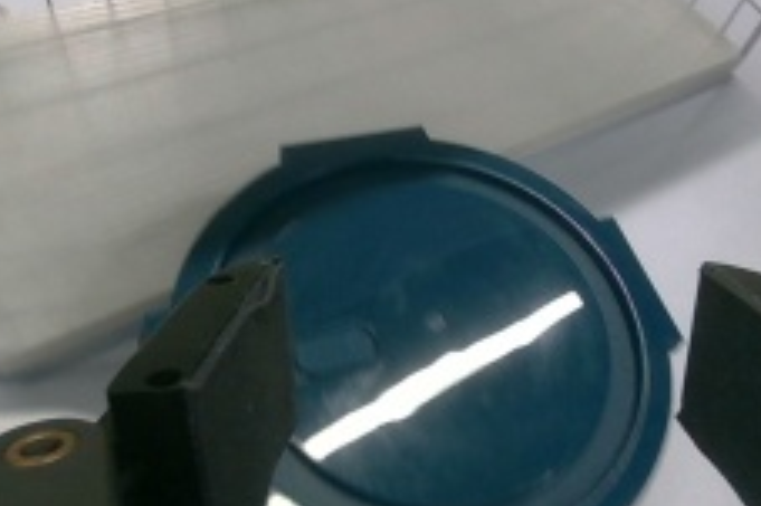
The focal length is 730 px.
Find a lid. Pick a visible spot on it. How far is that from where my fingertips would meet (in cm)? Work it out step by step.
Where the fingertips would meet: at (474, 300), depth ≈ 10.8 cm
Lid: at (484, 330), depth ≈ 21.3 cm
Forward = object depth - fingertip depth = 21.3 - 10.8 = 10.5 cm
Right of the fingertips ≈ 0.7 cm
Down from the fingertips ≈ 0.4 cm
Total distance = √(forward² + right² + down²) = √(10.5² + 0.7² + 0.4²) = 10.5 cm
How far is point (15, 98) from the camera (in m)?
0.285
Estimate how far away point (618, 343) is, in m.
0.224
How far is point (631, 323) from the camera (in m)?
0.227
